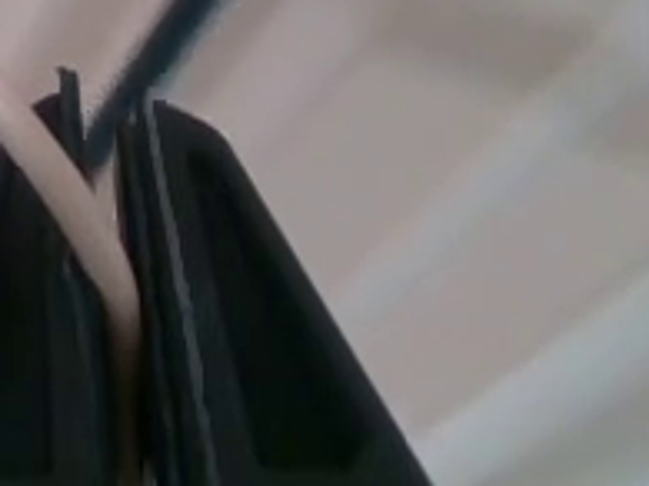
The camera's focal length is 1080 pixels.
<question>In this image, which is closer: the spot at pixel (540, 158) or the spot at pixel (444, 344)? Answer in a sentence.</question>
<answer>The nearer one is the spot at pixel (540, 158).</answer>
<question>Quick one: depth of the spot at pixel (457, 247) in cm? Tell me briefly.</question>
<answer>Approximately 91.0 cm.</answer>
<question>How far into the scene is the spot at pixel (470, 371), counting from the camera in cm? Tell me briefly.</question>
<answer>101.1 cm.</answer>
<question>Estimate the distance from the camera to the spot at pixel (564, 437). In cm, please. Answer in a sentence.</question>
<answer>That's 104.0 cm.</answer>
<question>Between the spot at pixel (48, 38) and the spot at pixel (540, 158), what's the distance in cm? Tell me briefly.</question>
<answer>Best guess: 36.4 cm.</answer>
<question>Using depth, how far is the spot at pixel (457, 247) from the spot at pixel (564, 437) in cm? Tell me briefly.</question>
<answer>~23.2 cm</answer>
